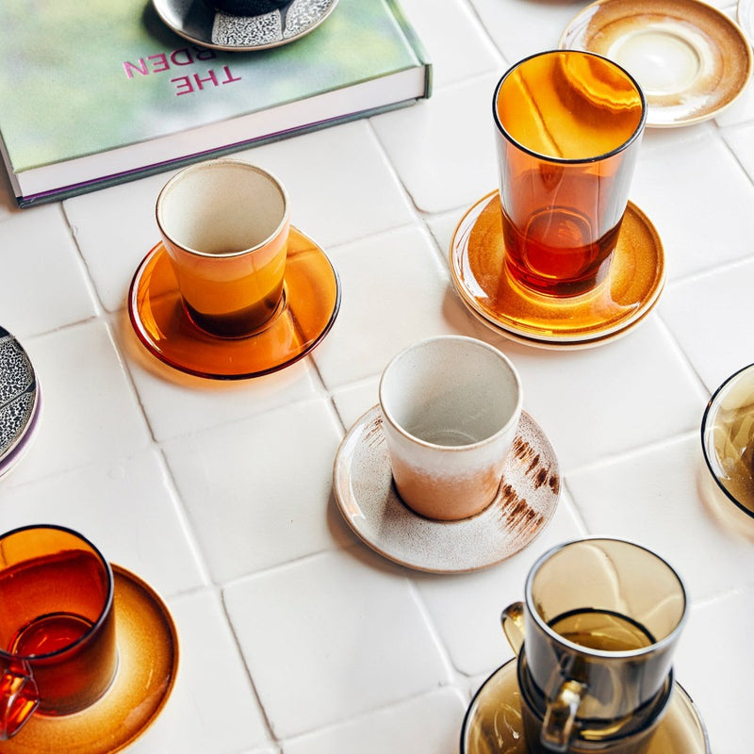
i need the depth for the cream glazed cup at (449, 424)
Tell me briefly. 0.935 metres, roughly.
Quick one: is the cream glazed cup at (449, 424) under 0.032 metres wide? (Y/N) N
